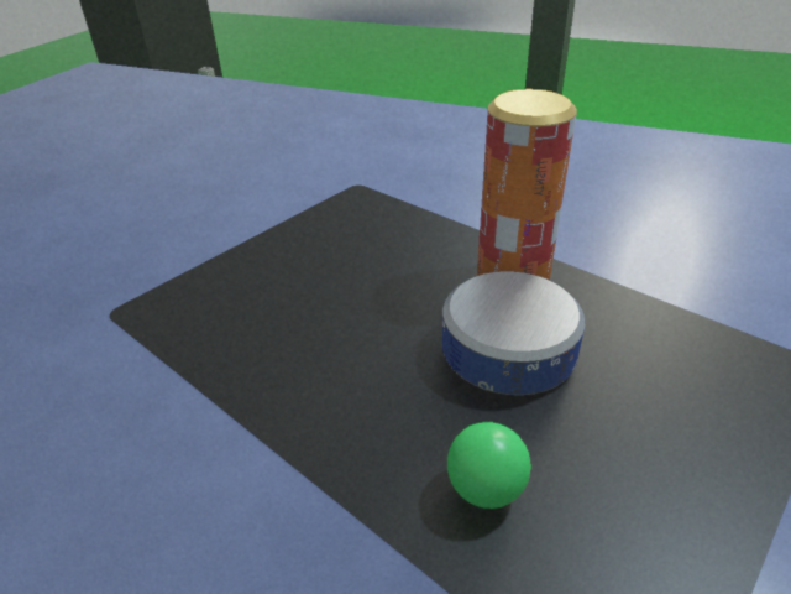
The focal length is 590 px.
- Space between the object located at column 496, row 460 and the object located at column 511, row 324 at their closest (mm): 43
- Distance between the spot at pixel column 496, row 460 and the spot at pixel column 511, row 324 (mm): 100
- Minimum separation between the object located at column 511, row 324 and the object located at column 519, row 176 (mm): 7
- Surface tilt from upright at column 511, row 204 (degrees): 0
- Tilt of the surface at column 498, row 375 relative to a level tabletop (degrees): 90
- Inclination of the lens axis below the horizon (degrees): 37
